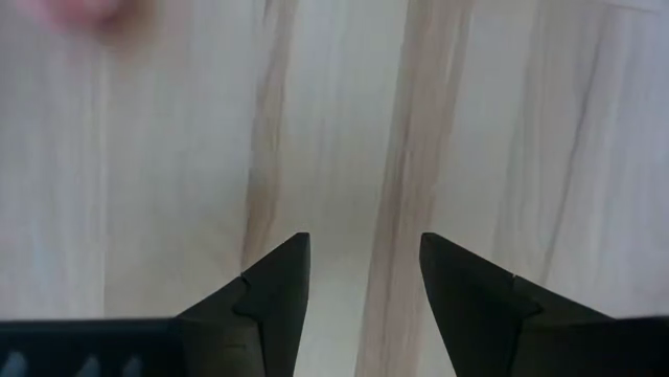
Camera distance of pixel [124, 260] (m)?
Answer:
About 0.118 meters.
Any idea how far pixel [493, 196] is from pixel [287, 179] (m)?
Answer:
Around 0.077 meters.
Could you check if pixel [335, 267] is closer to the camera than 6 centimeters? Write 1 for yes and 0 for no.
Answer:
0
